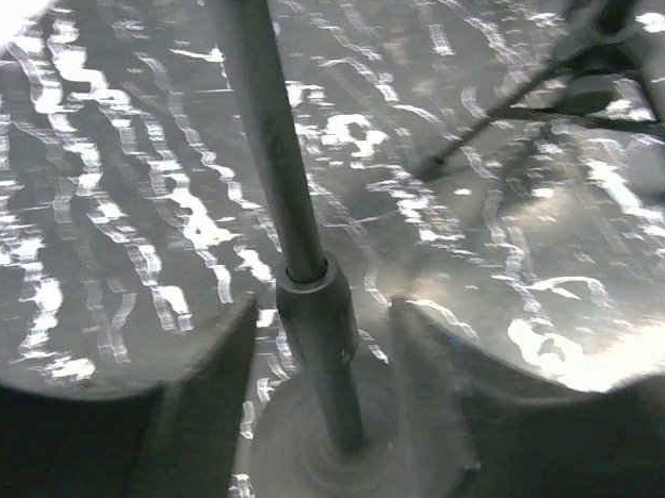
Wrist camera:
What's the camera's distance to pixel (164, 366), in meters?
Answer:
About 0.082 meters.
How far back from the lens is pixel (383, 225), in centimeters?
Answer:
Around 29.1 centimeters.
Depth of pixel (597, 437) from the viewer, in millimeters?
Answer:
It's roughly 41 millimeters from the lens.
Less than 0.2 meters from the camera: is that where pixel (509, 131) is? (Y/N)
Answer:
N
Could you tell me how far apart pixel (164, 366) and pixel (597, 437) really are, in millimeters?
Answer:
About 72 millimeters, straight-line.
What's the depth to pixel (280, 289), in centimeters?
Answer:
About 11.7 centimeters.
